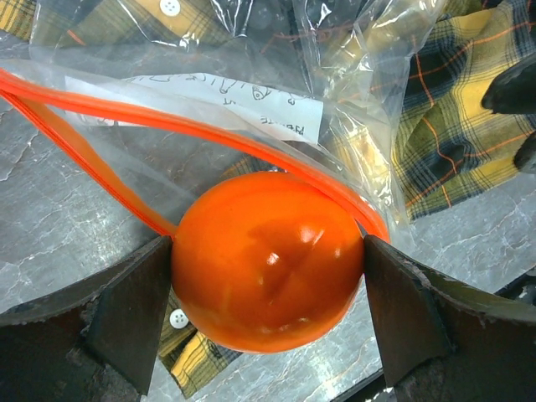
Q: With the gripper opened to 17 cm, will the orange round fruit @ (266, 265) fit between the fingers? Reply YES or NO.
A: YES.
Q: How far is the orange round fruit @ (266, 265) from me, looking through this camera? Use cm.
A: I'd say 11.7 cm.
